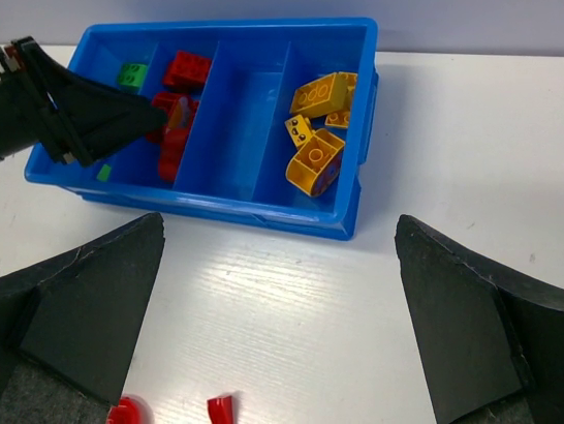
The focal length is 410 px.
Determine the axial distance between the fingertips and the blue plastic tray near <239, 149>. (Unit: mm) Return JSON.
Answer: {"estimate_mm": 233}
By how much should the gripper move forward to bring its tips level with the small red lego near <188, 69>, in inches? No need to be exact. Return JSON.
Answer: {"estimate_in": 12}
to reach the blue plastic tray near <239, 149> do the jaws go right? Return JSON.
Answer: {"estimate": false}
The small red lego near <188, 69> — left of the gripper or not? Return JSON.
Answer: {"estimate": true}
